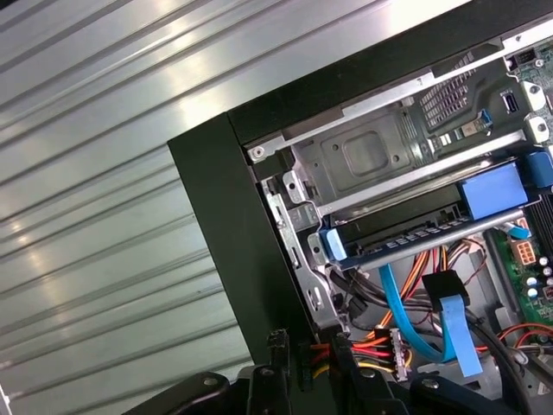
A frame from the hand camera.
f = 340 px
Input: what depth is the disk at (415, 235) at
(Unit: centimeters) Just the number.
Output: 18.1
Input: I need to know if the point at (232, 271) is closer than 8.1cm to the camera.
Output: No
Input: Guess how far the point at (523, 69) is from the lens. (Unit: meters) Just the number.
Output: 0.285
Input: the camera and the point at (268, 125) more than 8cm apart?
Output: Yes
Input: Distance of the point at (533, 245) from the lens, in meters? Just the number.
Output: 0.292
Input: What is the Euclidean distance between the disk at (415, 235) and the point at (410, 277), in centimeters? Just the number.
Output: 9.0
